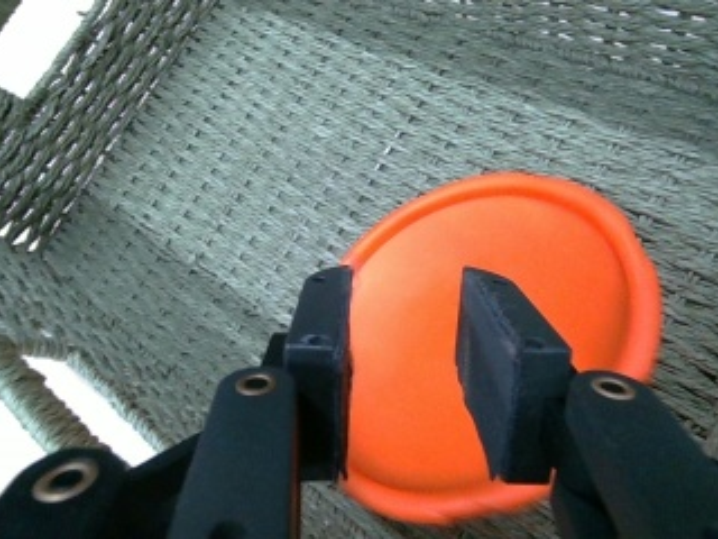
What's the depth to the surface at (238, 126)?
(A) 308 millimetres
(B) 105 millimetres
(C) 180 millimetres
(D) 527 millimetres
(A) 308 millimetres
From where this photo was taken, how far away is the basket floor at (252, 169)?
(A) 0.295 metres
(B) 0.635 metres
(A) 0.295 metres
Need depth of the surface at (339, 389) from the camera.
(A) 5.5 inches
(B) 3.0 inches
(B) 3.0 inches
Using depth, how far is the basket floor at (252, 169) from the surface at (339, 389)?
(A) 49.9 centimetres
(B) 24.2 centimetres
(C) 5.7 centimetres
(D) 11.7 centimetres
(B) 24.2 centimetres
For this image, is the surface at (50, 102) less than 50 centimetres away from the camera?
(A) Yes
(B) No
(A) Yes
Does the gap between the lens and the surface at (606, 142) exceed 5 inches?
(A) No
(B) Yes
(B) Yes
